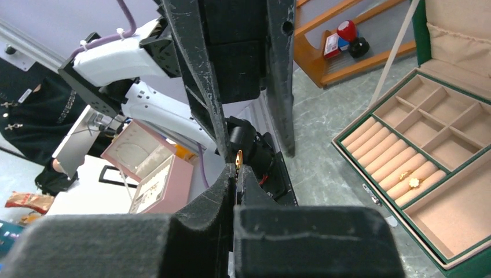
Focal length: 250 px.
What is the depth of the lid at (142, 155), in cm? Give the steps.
True span ≈ 16.7 cm
Edges: (119, 135), (156, 167)
Span in the image = √((156 - 119)² + (167 - 135)²) = 49 px
Distance = focal length · true span / span in the image = 250 · 16.7 / 49 = 85.2 cm
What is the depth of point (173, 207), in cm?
72.3
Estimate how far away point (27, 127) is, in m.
1.070
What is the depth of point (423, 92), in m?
0.362
